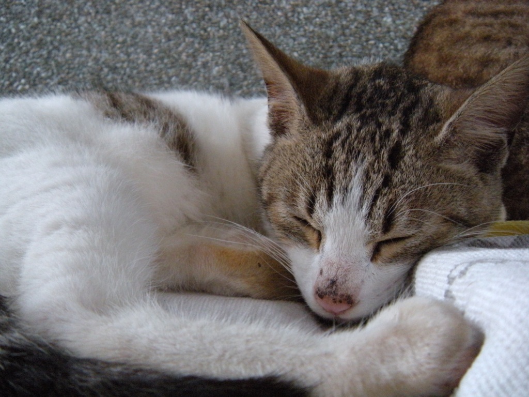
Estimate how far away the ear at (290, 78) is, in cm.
24.8
